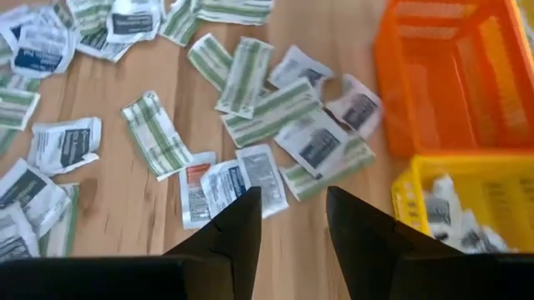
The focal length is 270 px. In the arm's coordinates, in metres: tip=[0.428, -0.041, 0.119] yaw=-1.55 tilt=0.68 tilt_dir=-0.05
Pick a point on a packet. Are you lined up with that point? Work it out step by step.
Packet: pixel (65, 141)
Where the gripper would land if lowered vertically: (276, 217)
Gap right in the picture ≈ -0.180 m
Gap up in the picture ≈ 0.062 m
Picture right, in the arm's axes = (cos(yaw), sin(yaw)) = (cos(-1.55), sin(-1.55)) = (0.021, -1.000)
Picture up, in the arm's axes = (-sin(yaw), cos(yaw)) = (1.000, 0.021)
Move = gap right × picture right + gap up × picture up = -0.180 × (0.021, -1.000) + 0.062 × (1.000, 0.021) = (0.058, 0.181) m
New position = tip + move = (0.428, -0.041) + (0.058, 0.181) = (0.486, 0.140) m
Distance to move = √(0.058² + 0.181²) = 0.190 m
Lined up (within 0.02 m)? 0.190 ≥ 0.02, so no
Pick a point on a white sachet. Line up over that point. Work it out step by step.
White sachet: pixel (195, 217)
Where the gripper would land if lowered vertically: (276, 217)
Gap right in the picture ≈ -0.067 m
Gap up in the picture ≈ -0.001 m
Picture right, in the arm's axes = (cos(yaw), sin(yaw)) = (cos(-1.55), sin(-1.55)) = (0.021, -1.000)
Picture up, in the arm's axes = (-sin(yaw), cos(yaw)) = (1.000, 0.021)
Move = gap right × picture right + gap up × picture up = -0.067 × (0.021, -1.000) + (-0.001) × (1.000, 0.021) = (-0.002, 0.067) m
New position = tip + move = (0.428, -0.041) + (-0.002, 0.067) = (0.426, 0.026) m
Distance to move = √((-0.002)² + 0.067²) = 0.067 m
Lined up before the move (within 0.02 m)? 0.067 ≥ 0.02, so no
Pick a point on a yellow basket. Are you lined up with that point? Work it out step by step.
Yellow basket: pixel (494, 178)
Where the gripper would land if lowered vertically: (276, 217)
Gap right in the picture ≈ 0.191 m
Gap up in the picture ≈ 0.032 m
Picture right, in the arm's axes = (cos(yaw), sin(yaw)) = (cos(-1.55), sin(-1.55)) = (0.021, -1.000)
Picture up, in the arm's axes = (-sin(yaw), cos(yaw)) = (1.000, 0.021)
Move = gap right × picture right + gap up × picture up = 0.191 × (0.021, -1.000) + 0.032 × (1.000, 0.021) = (0.036, -0.190) m
New position = tip + move = (0.428, -0.041) + (0.036, -0.190) = (0.464, -0.231) m
Distance to move = √(0.036² + (-0.190)²) = 0.193 m
Lined up (within 0.02 m)? 0.193 ≥ 0.02, so no
